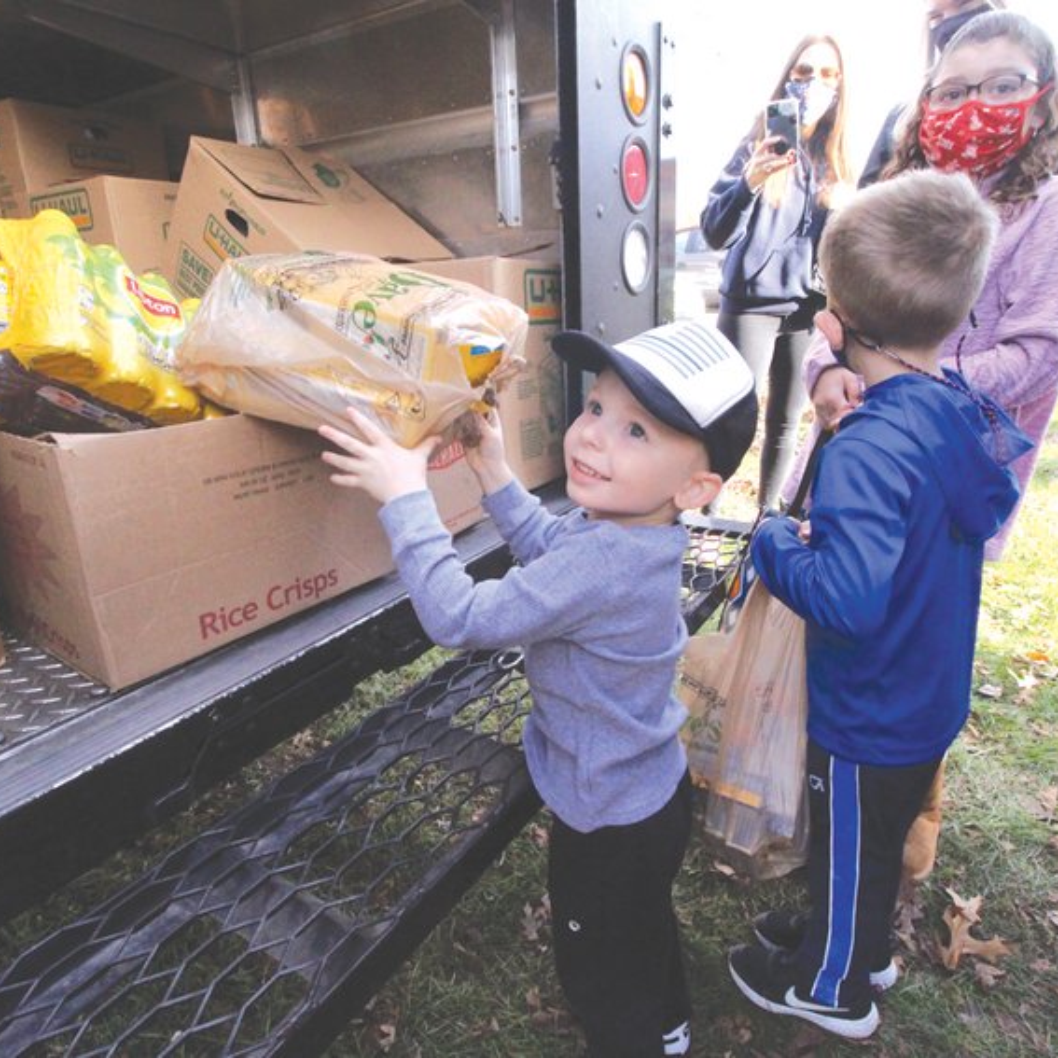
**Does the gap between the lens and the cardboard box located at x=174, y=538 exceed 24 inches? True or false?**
true

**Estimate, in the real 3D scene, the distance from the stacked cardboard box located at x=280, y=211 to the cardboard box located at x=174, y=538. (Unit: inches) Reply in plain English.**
Looks like 24.2 inches.

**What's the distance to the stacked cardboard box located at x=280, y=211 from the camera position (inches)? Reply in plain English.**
I'd say 54.5 inches.

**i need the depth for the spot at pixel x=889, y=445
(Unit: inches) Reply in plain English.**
Somewhere near 38.2 inches.

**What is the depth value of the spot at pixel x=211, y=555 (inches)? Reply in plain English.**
It's roughly 39.8 inches from the lens.

